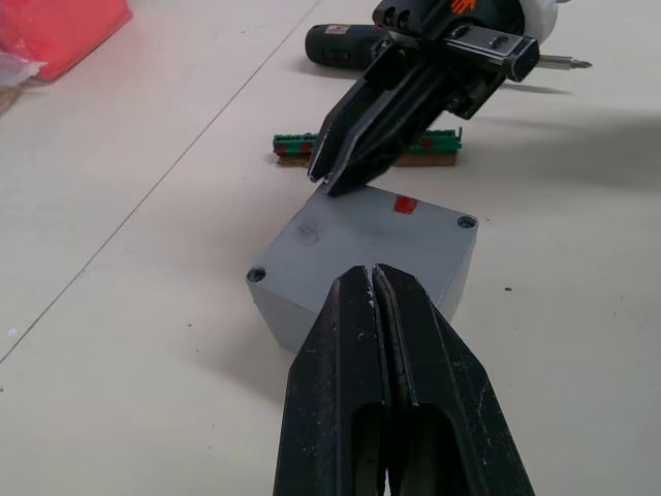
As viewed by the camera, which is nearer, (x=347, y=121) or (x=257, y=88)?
(x=347, y=121)

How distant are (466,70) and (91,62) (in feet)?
1.54

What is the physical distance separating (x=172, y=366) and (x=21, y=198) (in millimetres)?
230

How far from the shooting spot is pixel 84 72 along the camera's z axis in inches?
17.76

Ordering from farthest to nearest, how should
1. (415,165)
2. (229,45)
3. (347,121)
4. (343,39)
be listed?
1. (229,45)
2. (343,39)
3. (415,165)
4. (347,121)

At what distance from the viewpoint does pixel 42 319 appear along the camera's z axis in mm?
247

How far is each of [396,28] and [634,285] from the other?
172mm

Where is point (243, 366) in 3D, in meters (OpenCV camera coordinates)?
(-0.045, 0.061, 0.205)

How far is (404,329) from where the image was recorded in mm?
67

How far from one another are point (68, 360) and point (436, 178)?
249 mm

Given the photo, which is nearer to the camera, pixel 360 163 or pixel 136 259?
pixel 360 163

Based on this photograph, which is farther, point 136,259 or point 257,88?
point 257,88

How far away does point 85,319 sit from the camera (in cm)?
24.2

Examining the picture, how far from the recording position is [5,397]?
217mm

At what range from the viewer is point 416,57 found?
177mm

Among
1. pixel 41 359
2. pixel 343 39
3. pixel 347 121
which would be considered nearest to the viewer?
pixel 347 121

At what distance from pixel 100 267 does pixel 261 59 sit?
0.27 metres

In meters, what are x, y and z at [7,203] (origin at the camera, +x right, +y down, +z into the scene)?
(-0.266, -0.035, 0.328)

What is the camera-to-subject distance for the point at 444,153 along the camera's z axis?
0.904 ft

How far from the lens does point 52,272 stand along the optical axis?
0.27 meters

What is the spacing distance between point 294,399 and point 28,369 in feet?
0.79

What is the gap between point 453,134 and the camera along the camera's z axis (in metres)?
0.27

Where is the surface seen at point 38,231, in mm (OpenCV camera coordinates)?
(-219, -10, 299)
